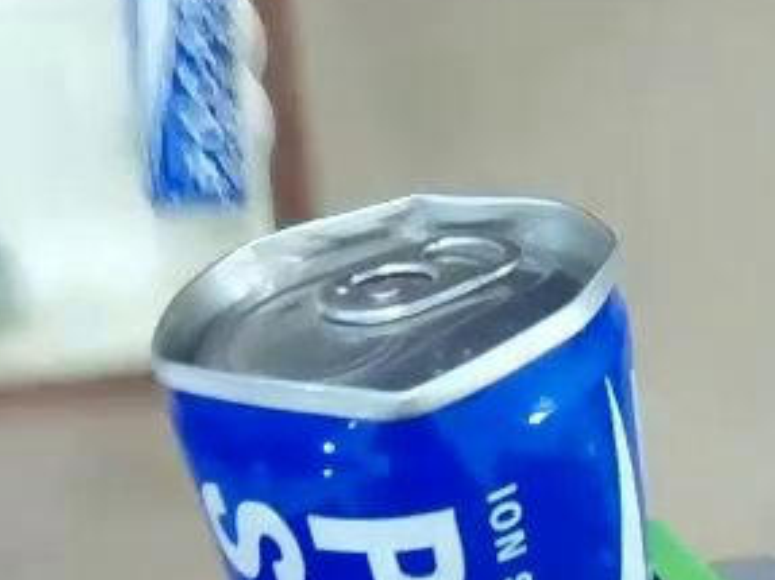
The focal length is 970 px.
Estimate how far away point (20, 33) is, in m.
0.46
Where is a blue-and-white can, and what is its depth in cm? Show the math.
Position in the image: (184, 44)
Edges: (132, 79), (242, 68)
Apparent span = sqrt((242 - 132)**2 + (79 - 68)**2) = 111 px
True span ~ 5.7 cm
Depth = focal length * true span / apparent span = 970 * 5.7 / 111 = 49.8 cm
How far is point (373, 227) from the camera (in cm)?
12.2
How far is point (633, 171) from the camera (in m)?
0.56
